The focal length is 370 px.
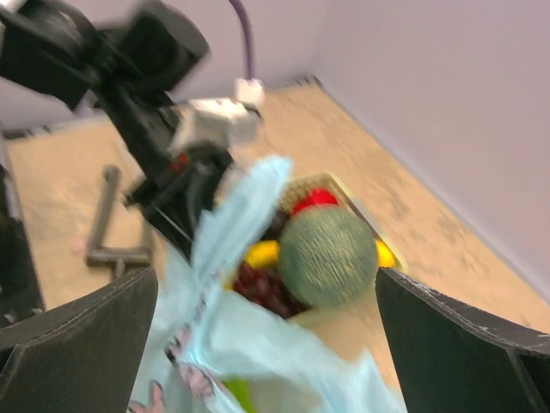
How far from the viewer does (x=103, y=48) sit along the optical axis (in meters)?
0.313

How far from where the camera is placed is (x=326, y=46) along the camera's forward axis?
94.3 centimetres

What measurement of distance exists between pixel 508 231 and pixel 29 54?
763mm

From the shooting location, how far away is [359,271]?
1.301 feet

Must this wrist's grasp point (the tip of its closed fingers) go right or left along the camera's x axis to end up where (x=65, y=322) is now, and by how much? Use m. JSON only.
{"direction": "left", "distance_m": 0.045}

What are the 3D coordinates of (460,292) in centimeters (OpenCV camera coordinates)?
(29.6, 13.7, 59.4)

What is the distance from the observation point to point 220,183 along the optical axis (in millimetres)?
363

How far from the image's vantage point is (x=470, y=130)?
69.4 centimetres

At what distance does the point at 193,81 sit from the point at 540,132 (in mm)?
681

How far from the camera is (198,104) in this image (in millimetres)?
305

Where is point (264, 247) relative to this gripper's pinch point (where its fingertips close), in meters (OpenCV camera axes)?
(-0.010, 0.023, 0.317)

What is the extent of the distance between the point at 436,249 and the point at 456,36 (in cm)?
37.7

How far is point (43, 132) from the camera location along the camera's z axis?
0.655m

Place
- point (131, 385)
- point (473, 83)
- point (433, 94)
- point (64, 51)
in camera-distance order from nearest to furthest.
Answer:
point (131, 385) → point (64, 51) → point (473, 83) → point (433, 94)

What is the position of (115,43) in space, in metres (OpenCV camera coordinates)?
(-0.133, -0.136, 0.309)

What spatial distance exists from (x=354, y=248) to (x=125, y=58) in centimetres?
27.8

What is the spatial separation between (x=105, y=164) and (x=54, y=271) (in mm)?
208

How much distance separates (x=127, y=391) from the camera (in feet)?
0.381

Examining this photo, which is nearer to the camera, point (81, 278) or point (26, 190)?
point (81, 278)

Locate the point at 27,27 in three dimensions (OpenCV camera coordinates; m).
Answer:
(-0.186, -0.135, 0.278)

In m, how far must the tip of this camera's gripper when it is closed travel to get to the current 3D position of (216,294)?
0.219

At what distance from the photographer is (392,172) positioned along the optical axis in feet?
2.456

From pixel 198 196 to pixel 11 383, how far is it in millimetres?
292

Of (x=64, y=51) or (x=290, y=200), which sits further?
(x=290, y=200)

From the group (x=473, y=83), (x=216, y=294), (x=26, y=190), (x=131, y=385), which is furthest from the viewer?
(x=473, y=83)

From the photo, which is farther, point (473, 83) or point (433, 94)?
point (433, 94)

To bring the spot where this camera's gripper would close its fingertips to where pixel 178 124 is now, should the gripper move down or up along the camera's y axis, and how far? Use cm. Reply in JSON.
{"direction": "up", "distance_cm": 10.4}
